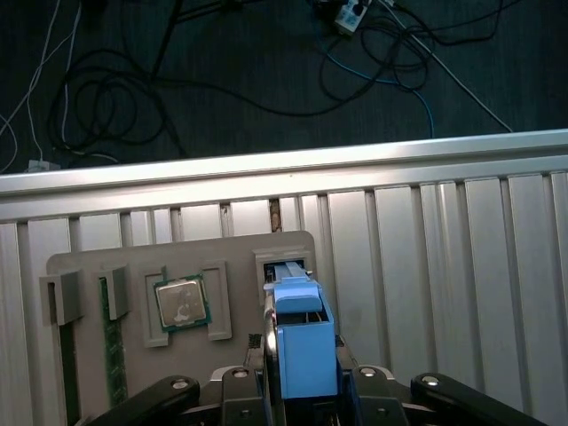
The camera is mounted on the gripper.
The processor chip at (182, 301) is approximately 4cm in width.
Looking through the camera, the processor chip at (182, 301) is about 26cm away.
